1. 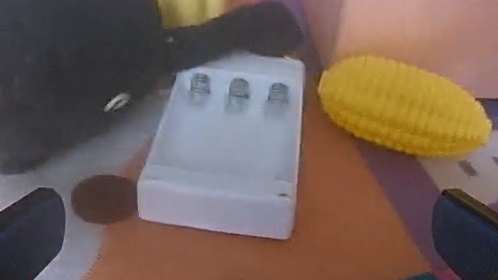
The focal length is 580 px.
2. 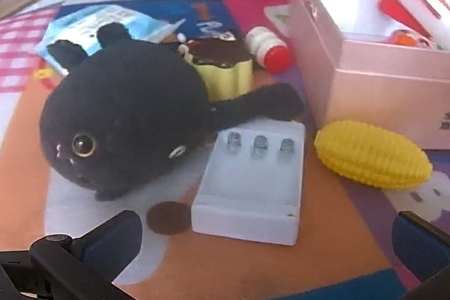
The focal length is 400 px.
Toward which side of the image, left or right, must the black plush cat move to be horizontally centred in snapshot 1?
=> right
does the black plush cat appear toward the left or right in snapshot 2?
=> left
